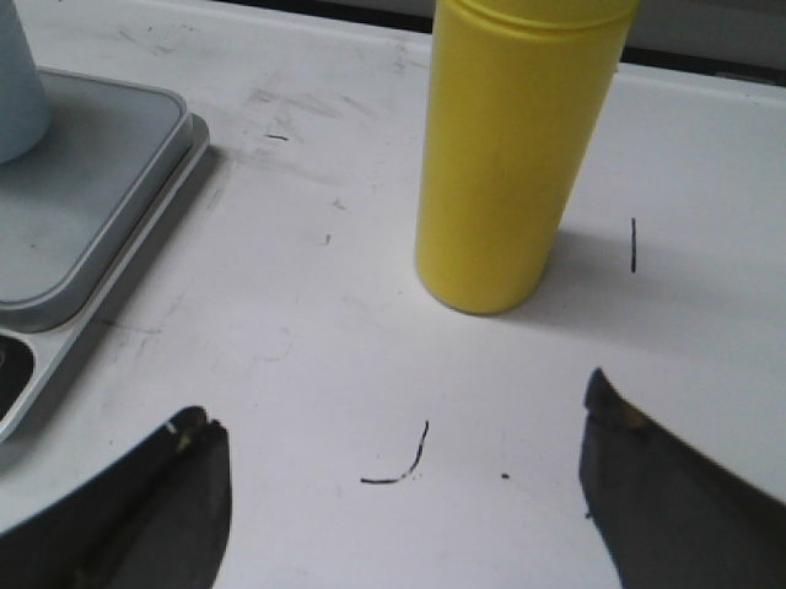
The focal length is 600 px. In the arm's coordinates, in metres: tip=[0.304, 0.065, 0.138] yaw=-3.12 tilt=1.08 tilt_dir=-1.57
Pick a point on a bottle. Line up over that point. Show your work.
Bottle: pixel (522, 68)
Where the gripper would land: below the image
Gap right in the image ~ 0.038 m
Gap up in the image ~ 0.113 m
Image right, in the arm's axes = (cos(yaw), sin(yaw)) = (cos(-3.12), sin(-3.12)) = (-1.000, -0.022)
Image up, in the arm's axes = (-sin(yaw), cos(yaw)) = (0.022, -1.000)
Move = gap right * image right + gap up * image up = 0.038 * (-1.000, -0.022) + 0.113 * (0.022, -1.000) = (-0.036, -0.114) m
Target = tip + move = (0.304, 0.065) + (-0.036, -0.114) = (0.268, -0.049) m
Length of the move = sqrt((-0.036)**2 + (-0.114)**2) = 0.120 m
Lined up before the move (within 0.02 m)? 0.120 >= 0.02, so no
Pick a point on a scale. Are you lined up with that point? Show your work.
Scale: pixel (86, 195)
Where the gripper would land: below the image
Gap right in the image ~ -0.139 m
Gap up in the image ~ 0.161 m
Image right, in the arm's axes = (cos(yaw), sin(yaw)) = (cos(-3.12), sin(-3.12)) = (-1.000, -0.022)
Image up, in the arm's axes = (-sin(yaw), cos(yaw)) = (0.022, -1.000)
Move = gap right * image right + gap up * image up = -0.139 * (-1.000, -0.022) + 0.161 * (0.022, -1.000) = (0.143, -0.158) m
Target = tip + move = (0.304, 0.065) + (0.143, -0.158) = (0.447, -0.093) m
Length of the move = sqrt(0.143**2 + (-0.158)**2) = 0.213 m
Lined up (within 0.02 m)? 0.213 >= 0.02, so no
